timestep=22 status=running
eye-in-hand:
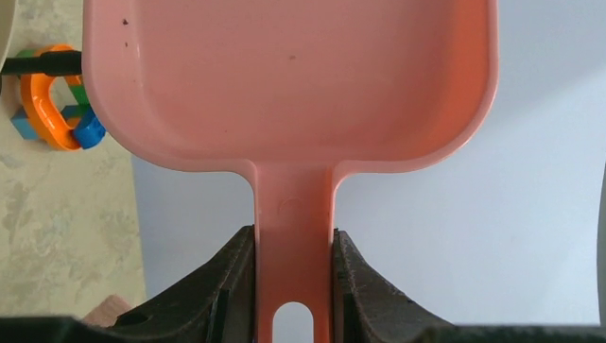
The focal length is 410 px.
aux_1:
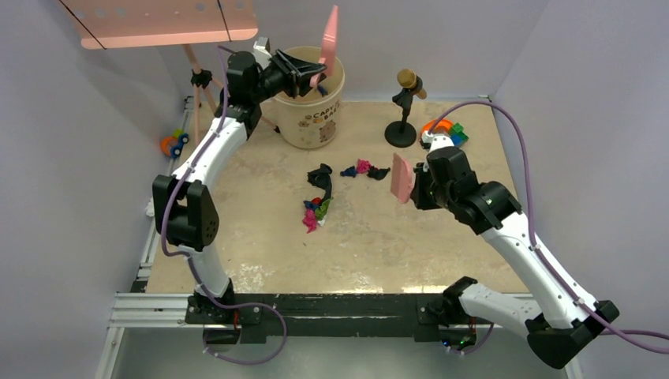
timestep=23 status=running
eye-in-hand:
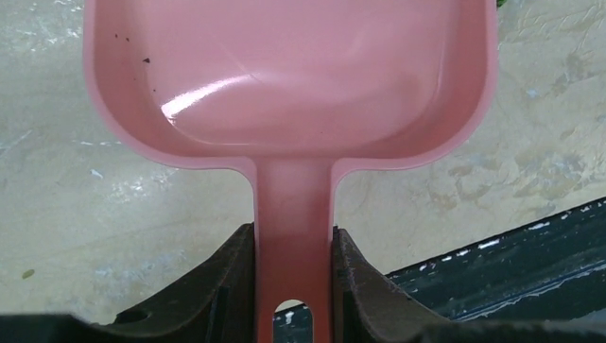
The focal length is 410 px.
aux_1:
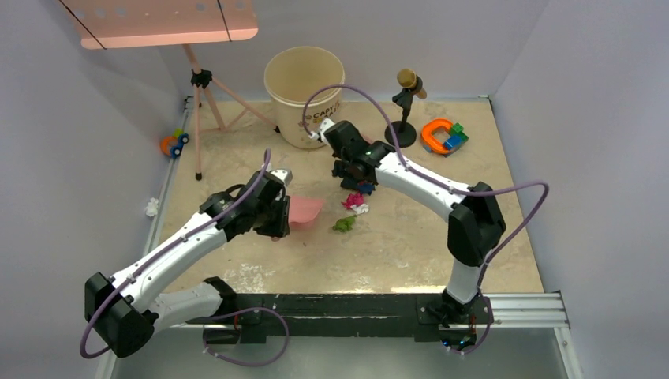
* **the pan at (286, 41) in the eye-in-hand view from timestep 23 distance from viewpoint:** 0.166m
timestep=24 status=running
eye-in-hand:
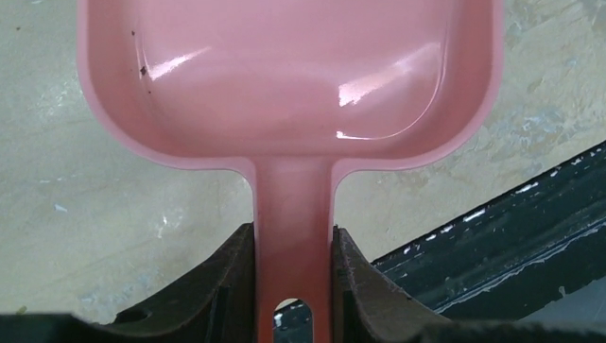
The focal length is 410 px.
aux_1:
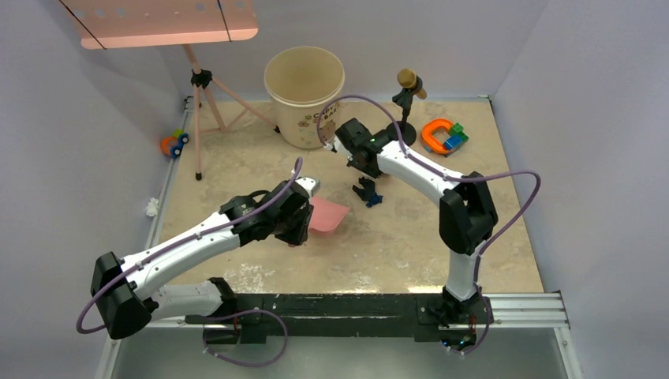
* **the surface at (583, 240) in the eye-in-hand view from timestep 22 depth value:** 0.788m
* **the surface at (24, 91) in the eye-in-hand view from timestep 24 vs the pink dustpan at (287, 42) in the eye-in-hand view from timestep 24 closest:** the pink dustpan at (287, 42) in the eye-in-hand view from timestep 24
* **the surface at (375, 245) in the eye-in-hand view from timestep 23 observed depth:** 0.304m
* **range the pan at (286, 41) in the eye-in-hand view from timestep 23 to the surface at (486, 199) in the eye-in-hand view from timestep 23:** 0.218m
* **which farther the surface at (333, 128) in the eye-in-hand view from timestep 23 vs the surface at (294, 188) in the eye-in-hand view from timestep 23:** the surface at (333, 128) in the eye-in-hand view from timestep 23
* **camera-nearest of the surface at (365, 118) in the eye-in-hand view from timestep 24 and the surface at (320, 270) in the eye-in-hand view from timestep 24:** the surface at (320, 270) in the eye-in-hand view from timestep 24
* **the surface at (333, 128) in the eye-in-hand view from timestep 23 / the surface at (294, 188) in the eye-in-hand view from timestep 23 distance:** 0.046m
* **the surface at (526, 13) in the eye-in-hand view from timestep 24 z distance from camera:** 0.263m
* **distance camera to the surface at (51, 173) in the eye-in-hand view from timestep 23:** 0.245m
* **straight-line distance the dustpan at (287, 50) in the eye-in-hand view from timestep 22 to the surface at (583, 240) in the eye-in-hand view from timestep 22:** 0.872m
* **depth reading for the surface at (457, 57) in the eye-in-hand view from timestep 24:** 0.151m
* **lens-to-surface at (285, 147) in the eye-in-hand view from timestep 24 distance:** 0.161m
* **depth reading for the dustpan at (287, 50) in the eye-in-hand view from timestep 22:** 0.153m
